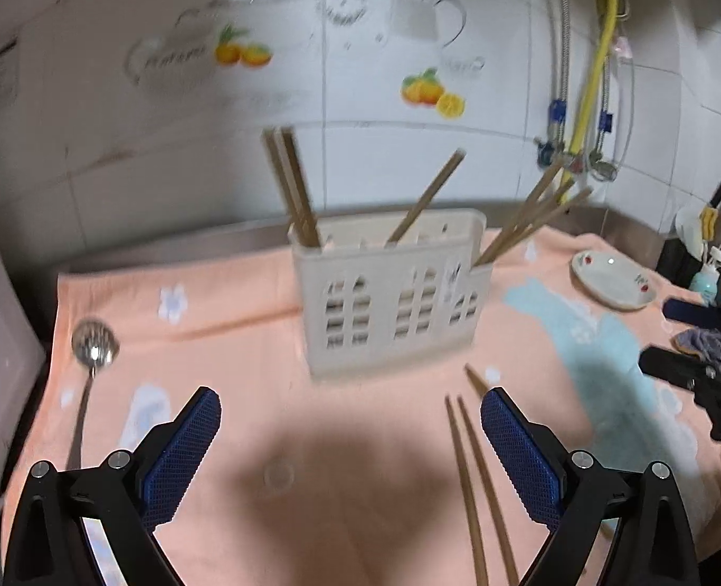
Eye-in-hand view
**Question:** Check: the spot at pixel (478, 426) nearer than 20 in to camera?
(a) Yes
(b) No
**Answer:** a

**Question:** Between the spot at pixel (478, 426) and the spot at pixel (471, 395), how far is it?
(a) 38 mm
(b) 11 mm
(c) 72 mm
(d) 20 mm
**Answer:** a

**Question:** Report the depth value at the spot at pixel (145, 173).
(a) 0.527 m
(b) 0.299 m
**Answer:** b

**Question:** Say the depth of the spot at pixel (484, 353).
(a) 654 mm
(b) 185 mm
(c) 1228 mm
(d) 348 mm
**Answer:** d

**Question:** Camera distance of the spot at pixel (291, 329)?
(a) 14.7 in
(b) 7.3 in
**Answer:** a

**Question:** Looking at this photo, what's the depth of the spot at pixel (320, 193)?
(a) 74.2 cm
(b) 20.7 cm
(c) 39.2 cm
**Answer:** c

